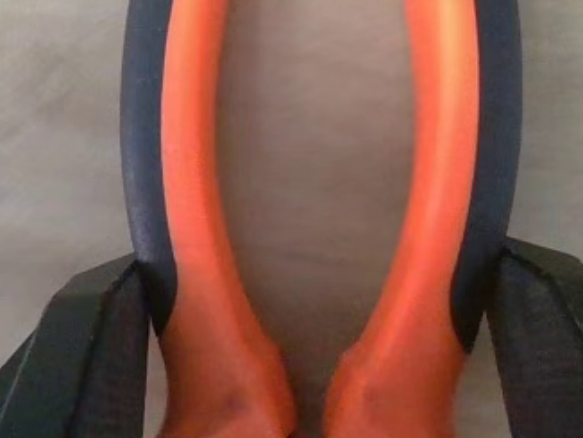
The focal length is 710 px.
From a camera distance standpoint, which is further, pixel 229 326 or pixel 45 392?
pixel 229 326

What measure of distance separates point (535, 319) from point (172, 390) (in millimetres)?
46

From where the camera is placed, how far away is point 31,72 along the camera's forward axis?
0.360 ft

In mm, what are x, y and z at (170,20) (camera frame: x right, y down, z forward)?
(-16, -27, 93)

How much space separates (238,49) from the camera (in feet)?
0.351

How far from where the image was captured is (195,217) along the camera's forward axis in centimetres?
9.2

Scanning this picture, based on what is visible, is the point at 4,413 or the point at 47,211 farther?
the point at 47,211

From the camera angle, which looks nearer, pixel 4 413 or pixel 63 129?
pixel 4 413

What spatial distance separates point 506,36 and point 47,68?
0.225 ft

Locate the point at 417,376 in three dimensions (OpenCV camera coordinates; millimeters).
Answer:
(16, 20, 91)

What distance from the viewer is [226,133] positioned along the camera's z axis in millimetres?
107

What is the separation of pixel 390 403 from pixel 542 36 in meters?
0.058

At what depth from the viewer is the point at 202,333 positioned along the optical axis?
92mm

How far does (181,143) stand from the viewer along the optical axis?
9.2cm

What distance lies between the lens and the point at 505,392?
0.309 feet

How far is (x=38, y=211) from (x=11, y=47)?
27mm

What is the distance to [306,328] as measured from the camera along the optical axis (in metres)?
0.106

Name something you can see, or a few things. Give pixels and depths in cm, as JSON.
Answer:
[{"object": "pliers", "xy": [444, 118], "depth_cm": 9.1}]
